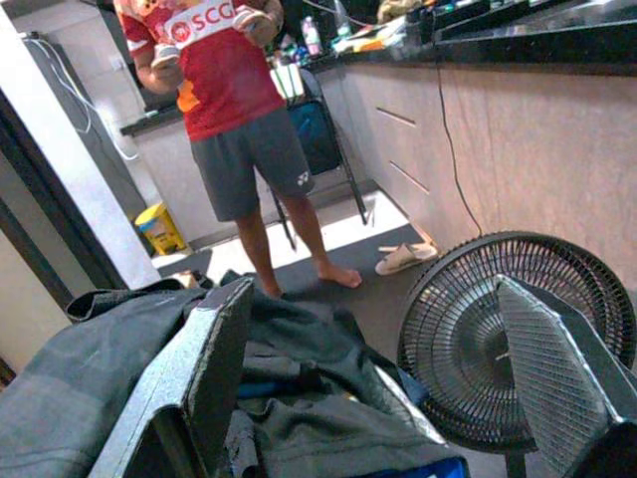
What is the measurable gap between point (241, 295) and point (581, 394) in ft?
0.241

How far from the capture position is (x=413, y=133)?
4.392 ft

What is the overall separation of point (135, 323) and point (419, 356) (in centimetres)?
41.3

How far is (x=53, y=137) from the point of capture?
96.3cm

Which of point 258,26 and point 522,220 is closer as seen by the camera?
point 522,220

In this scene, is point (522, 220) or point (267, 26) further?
point (267, 26)

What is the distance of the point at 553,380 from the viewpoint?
8.2 cm

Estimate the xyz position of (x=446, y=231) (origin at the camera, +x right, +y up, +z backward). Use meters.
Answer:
(0.412, 0.023, -1.356)

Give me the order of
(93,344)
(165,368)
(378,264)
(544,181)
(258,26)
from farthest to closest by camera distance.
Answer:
(378,264)
(258,26)
(544,181)
(93,344)
(165,368)

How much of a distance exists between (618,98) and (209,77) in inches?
40.02

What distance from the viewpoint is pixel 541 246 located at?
558 millimetres

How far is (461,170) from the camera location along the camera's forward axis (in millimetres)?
1081

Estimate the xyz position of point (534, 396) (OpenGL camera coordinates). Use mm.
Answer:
(48, -35, -91)

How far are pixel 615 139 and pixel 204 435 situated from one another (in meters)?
0.654

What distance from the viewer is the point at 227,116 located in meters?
1.244

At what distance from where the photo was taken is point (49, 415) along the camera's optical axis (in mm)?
228

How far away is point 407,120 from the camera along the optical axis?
4.467ft

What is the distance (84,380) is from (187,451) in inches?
8.55

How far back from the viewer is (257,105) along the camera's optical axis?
125.9cm

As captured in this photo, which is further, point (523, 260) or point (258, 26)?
point (258, 26)

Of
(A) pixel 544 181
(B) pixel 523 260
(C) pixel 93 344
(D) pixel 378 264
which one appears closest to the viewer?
(C) pixel 93 344

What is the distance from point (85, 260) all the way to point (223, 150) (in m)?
0.517

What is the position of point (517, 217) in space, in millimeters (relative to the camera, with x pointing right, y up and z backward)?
(423, 45, -885)
